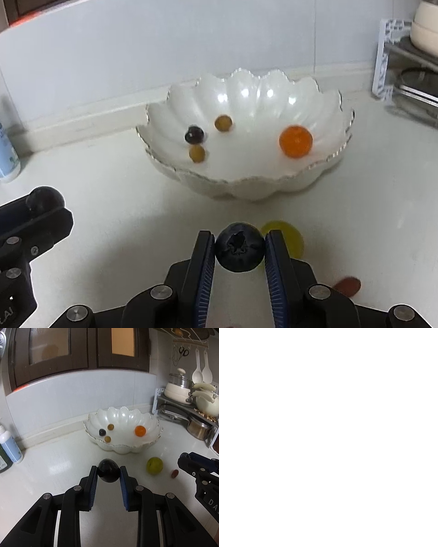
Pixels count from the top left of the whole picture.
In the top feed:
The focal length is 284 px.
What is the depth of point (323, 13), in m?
0.455
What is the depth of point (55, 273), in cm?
25.7
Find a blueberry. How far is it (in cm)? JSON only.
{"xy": [239, 246], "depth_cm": 11.6}
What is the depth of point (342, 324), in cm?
6.3
